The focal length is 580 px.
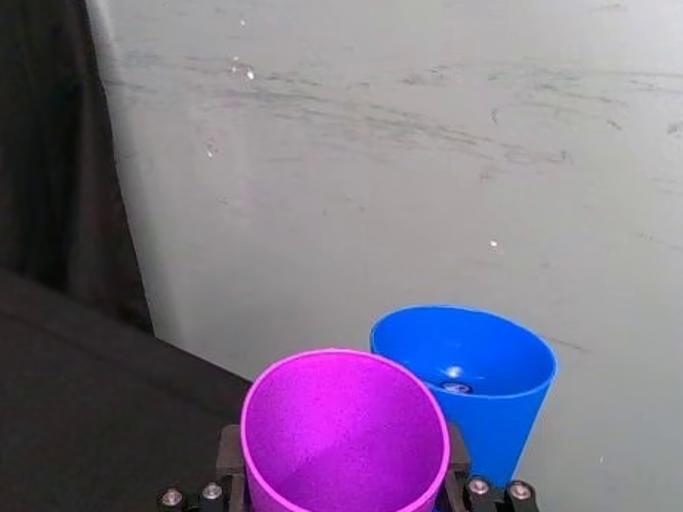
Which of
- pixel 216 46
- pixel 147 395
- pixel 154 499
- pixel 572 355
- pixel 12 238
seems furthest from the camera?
pixel 12 238

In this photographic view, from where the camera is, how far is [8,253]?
757 millimetres

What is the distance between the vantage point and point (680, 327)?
533mm

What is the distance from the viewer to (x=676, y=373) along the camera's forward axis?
550 millimetres

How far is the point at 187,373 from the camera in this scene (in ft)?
1.543

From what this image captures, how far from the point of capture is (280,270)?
0.796m

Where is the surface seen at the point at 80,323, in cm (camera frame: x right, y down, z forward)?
(-24.7, 6.4, 53.3)

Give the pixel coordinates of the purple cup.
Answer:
[345, 469]

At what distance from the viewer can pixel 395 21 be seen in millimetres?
569

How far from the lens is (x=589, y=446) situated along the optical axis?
63.3cm

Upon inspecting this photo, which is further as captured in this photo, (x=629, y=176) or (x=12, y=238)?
(x=12, y=238)

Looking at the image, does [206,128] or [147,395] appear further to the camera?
[206,128]

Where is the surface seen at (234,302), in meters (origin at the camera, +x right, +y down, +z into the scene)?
(-0.164, 0.071, 0.880)

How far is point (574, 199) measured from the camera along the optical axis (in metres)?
0.540

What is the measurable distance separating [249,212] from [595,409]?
0.474 m

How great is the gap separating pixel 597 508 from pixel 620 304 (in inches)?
10.11

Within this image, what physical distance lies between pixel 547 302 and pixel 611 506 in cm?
24.7

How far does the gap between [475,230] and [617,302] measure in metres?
0.146

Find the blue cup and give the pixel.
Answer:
[476, 388]
